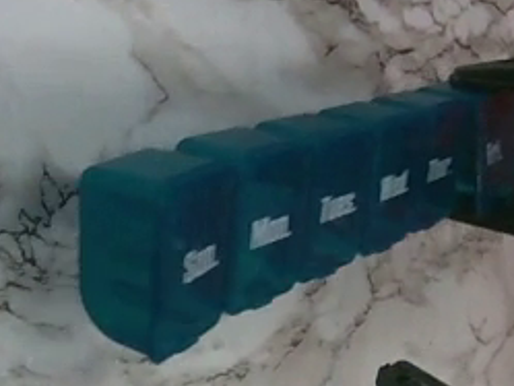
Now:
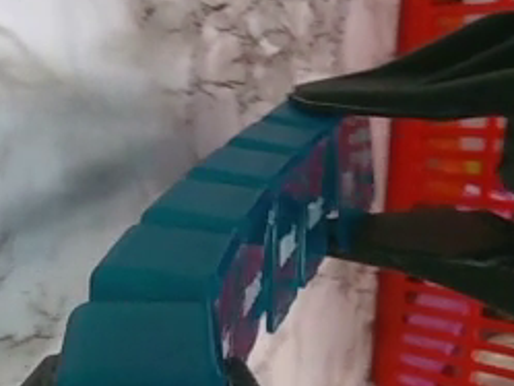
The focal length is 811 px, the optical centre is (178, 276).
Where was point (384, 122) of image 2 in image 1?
out of view
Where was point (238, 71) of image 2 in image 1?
hidden
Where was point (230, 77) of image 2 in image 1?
hidden
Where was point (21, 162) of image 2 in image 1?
hidden
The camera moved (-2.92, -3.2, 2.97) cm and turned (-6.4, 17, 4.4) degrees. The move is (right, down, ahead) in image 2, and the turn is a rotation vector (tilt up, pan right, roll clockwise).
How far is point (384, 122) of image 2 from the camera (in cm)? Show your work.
In image 1: out of view, so can't triangulate
Depth ≈ 53.0 cm
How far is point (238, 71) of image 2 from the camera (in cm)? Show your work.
In image 1: hidden, so can't triangulate
Depth ≈ 31.1 cm
